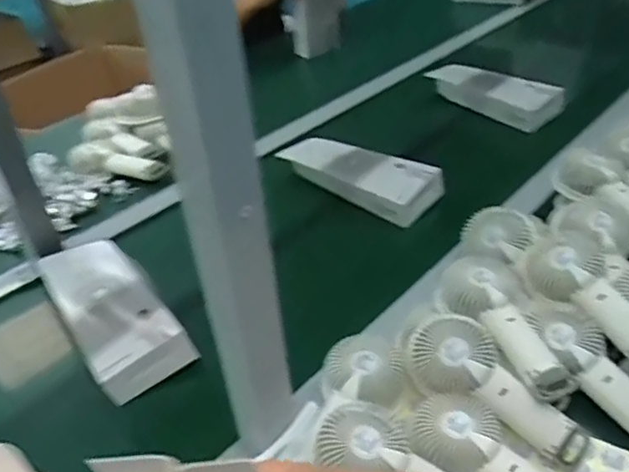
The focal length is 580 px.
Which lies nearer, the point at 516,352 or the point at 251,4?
the point at 516,352

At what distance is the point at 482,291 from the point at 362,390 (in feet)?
0.527

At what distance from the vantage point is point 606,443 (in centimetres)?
52.0

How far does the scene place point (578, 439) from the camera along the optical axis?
0.524 meters

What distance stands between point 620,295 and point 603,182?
210 millimetres

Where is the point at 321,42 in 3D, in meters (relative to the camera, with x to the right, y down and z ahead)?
(0.016, -0.438, 1.317)

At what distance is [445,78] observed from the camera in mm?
1056

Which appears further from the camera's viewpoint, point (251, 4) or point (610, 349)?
point (251, 4)

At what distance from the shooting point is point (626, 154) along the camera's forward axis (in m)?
0.764

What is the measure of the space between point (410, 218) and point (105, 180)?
19.59 inches

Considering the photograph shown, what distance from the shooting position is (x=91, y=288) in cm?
71.3

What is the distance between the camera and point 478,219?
0.688 meters

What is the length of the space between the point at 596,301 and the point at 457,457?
21.6cm

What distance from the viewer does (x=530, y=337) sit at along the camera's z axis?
557mm

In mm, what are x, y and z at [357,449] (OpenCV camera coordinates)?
(37, 178, 482)

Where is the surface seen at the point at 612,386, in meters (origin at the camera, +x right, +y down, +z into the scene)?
(0.283, 0.142, 0.539)

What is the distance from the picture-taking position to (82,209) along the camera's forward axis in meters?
0.882

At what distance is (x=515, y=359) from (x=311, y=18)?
0.981 metres

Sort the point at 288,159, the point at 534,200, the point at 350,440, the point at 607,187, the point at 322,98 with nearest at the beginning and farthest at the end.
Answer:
the point at 350,440, the point at 607,187, the point at 534,200, the point at 288,159, the point at 322,98

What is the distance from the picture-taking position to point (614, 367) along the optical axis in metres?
0.543

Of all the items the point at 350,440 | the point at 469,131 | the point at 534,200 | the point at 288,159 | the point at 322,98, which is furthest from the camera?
the point at 322,98

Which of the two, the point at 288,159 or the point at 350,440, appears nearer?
the point at 350,440

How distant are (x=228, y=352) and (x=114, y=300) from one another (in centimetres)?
32.8
